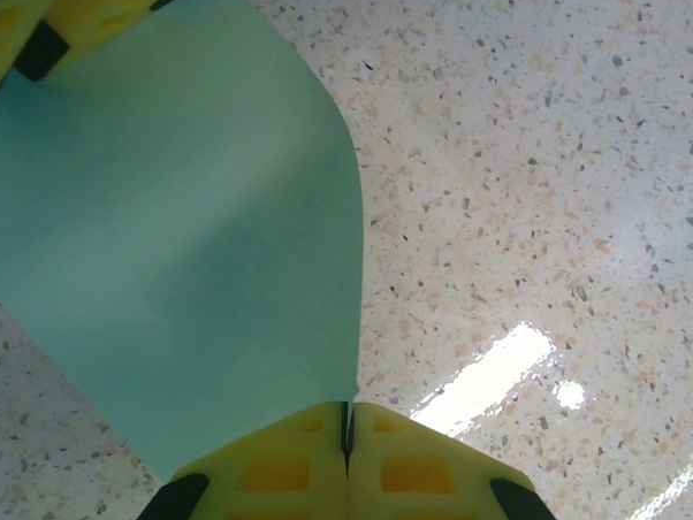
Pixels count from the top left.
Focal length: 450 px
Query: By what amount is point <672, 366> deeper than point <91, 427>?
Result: ~2.8 cm.
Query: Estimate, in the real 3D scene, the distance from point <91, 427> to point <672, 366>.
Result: ~17.4 cm.
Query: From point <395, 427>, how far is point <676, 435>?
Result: ~11.9 cm.
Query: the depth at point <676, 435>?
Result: ~14.2 cm.
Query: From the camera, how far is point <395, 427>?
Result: ~7.8 cm.
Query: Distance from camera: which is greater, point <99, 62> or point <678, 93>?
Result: Point <678, 93>.
